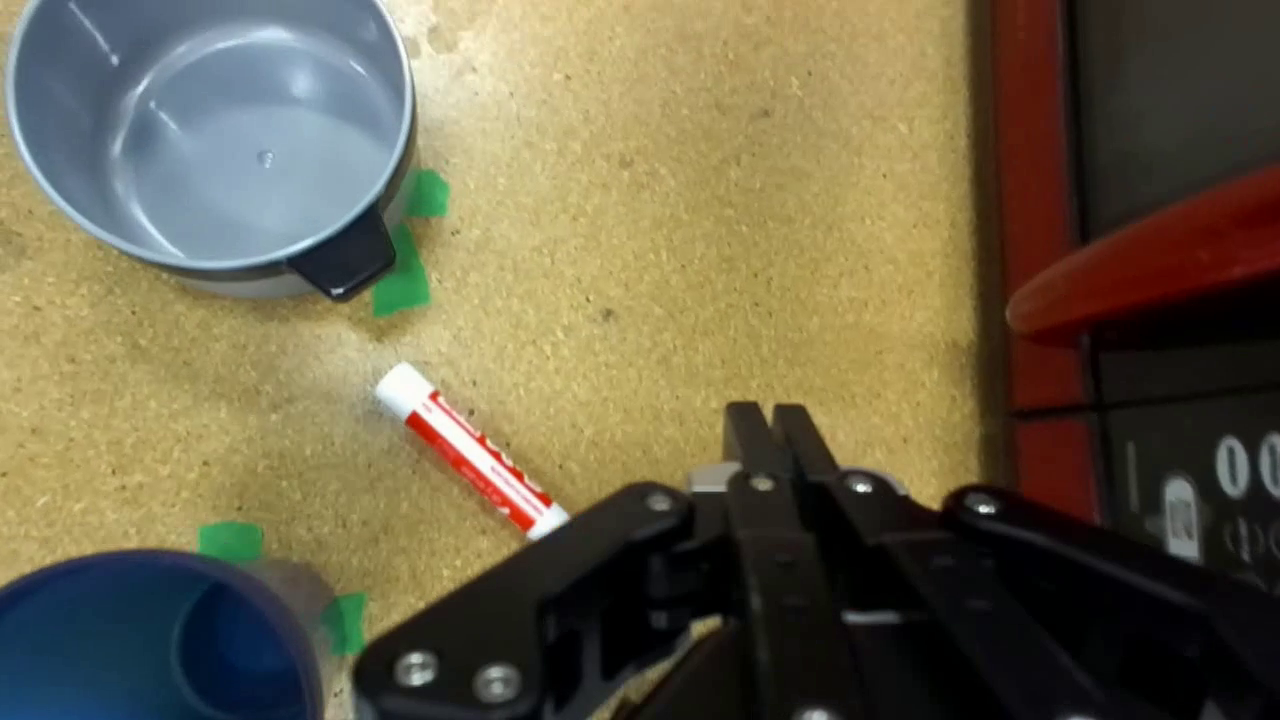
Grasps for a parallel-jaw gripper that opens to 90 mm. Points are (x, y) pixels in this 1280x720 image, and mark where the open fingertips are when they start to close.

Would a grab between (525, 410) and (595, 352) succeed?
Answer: No

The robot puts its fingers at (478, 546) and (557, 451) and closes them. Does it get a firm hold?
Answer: Yes

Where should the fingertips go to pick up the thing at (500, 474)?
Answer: [[429, 485], [502, 412]]

